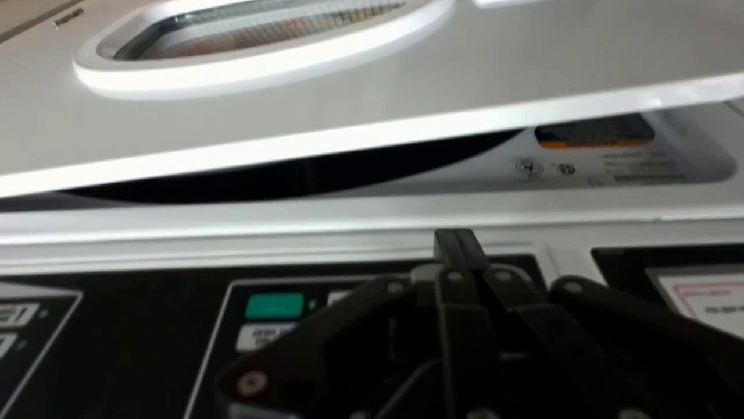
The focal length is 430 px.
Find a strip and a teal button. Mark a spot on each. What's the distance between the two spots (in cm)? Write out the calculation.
Strip: at (139, 326), depth ~ 18.0 cm
Teal button: at (275, 305), depth ~ 18.5 cm
Difference across the image ~ 5.6 cm
Depth difference = 18.5 - 18.0 = 0.5 cm
Total distance = sqrt(difference across the image**2 + depth difference**2) = sqrt(5.6**2 + 0.5**2) = 5.6 cm
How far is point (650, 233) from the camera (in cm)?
21.3
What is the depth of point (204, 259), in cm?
20.9
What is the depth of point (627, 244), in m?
0.209
